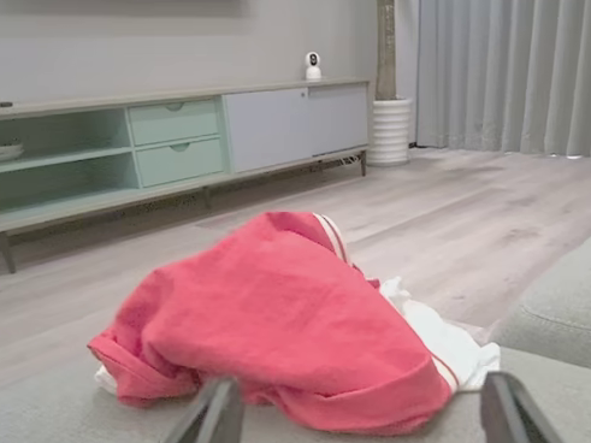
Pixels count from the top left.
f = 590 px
### Estimate how far from the lens the spot at pixel (465, 4) is. Answer in a sentence.
The photo places the spot at pixel (465, 4) at a depth of 4.00 metres.

### Estimate how far from the lens the low cabinet at (148, 142) is. Answer in a sentence.
The photo places the low cabinet at (148, 142) at a depth of 2.39 metres.

### Estimate how far from the lens the spot at pixel (88, 235) is. Answer in a sentence.
The photo places the spot at pixel (88, 235) at a depth of 2.48 metres.

### Estimate how far from the lens the spot at pixel (204, 46) is. Answer in a sentence.
The photo places the spot at pixel (204, 46) at a depth of 2.98 metres.

